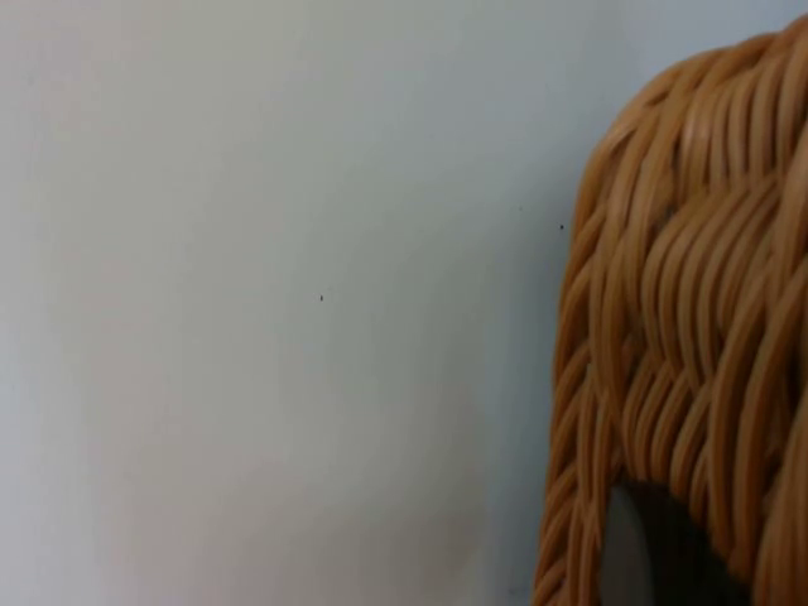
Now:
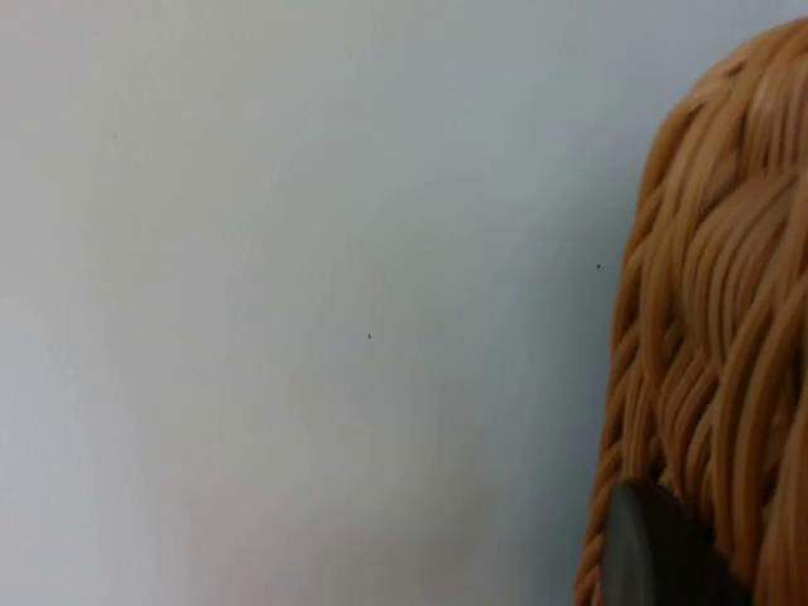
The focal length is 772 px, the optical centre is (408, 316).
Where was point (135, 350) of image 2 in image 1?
[86, 325]
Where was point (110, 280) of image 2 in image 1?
[58, 252]
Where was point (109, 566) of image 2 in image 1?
[63, 547]
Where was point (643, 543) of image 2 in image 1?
on the gripper
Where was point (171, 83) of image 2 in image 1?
[119, 45]
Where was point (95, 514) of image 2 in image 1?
[47, 494]
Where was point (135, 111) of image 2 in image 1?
[82, 74]
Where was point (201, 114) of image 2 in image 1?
[152, 78]
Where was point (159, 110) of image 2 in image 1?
[107, 73]
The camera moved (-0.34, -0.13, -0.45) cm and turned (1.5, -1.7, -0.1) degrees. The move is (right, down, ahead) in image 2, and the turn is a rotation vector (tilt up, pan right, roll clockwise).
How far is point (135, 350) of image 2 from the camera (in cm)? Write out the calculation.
Match in image 1: (86, 325)
Lens distortion: small
With the camera's turn undone = (86, 325) rotated by (-1.5, 1.7, 0.1) degrees = (112, 344)
Parallax in x = 112 − 135 = -23 px
Pixels from centre = 112 − 408 = -296 px
Depth = (focal length × move right − pixels from centre × move ahead) / parallax = (772 × (-0.34) − (-296) × (-0.45)) / (-23) = (-262.48 − 133.2) / (-23) = -395.68 / (-23) = 17.2 cm
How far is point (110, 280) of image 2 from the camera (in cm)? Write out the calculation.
Match in image 1: (58, 252)
Lens distortion: small
With the camera's turn undone = (58, 252) rotated by (-1.5, 1.7, 0.1) degrees = (86, 272)
Parallax in x = 86 − 110 = -24 px
Pixels from centre = 86 − 408 = -322 px
Depth = (focal length × move right − pixels from centre × move ahead) / parallax = (772 × (-0.34) − (-322) × (-0.45)) / (-24) = (-262.48 − 144.9) / (-24) = -407.38 / (-24) = 17.0 cm
